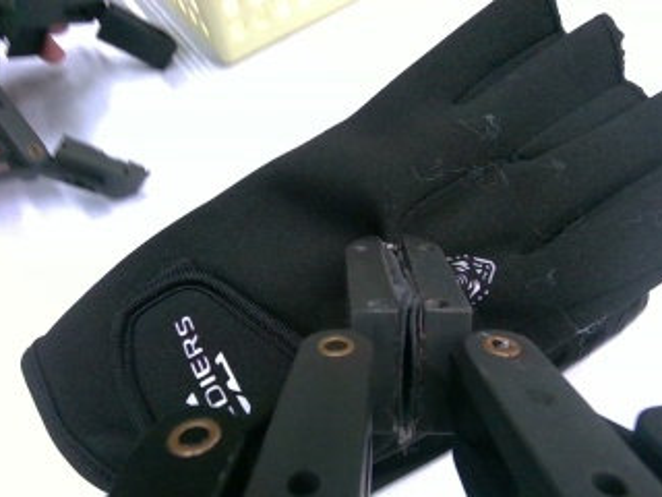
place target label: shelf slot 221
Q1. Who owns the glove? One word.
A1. Unknown

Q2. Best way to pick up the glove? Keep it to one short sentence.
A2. Pinch a fold of the fabric firmly and lift slowly, since it's soft and will sag.

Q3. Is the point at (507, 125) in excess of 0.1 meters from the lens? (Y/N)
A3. Y.

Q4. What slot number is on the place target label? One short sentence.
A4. The place target is shelf slot 221.

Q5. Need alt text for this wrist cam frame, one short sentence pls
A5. A robot gripper closes over a black glove lying on a white surface.

